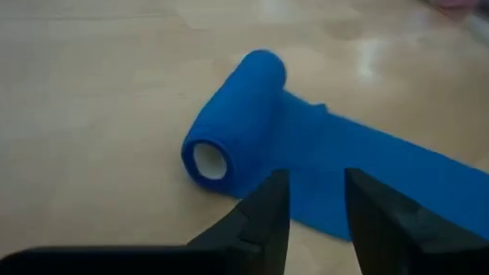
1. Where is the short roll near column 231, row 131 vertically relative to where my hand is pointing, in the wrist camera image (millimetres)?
3mm up
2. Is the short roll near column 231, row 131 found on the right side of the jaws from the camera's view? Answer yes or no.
no
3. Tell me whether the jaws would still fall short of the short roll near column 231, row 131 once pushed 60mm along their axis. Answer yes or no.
no
